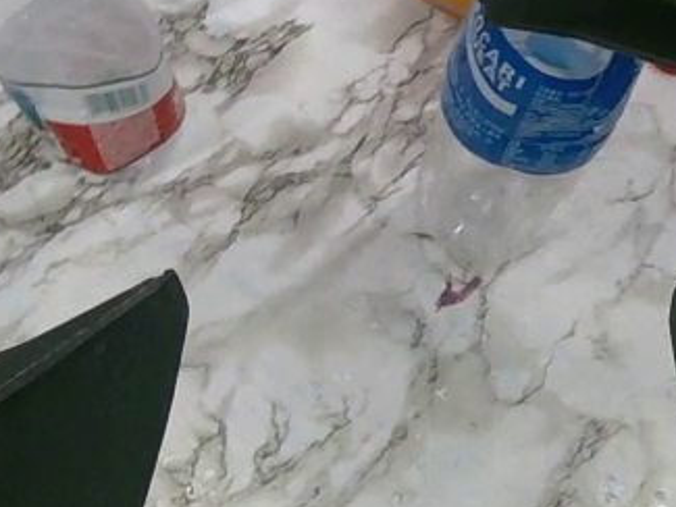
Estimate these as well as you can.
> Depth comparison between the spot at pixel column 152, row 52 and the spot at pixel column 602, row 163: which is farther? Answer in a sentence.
From the camera's viewpoint, the farther of the spot at pixel column 152, row 52 and the spot at pixel column 602, row 163 is the spot at pixel column 602, row 163.
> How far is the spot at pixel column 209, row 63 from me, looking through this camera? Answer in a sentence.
Seen from the camera, the spot at pixel column 209, row 63 lies at a depth of 44.3 centimeters.
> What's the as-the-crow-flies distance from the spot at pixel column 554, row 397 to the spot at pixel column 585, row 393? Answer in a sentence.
The distance from the spot at pixel column 554, row 397 to the spot at pixel column 585, row 393 is 1.7 centimeters.
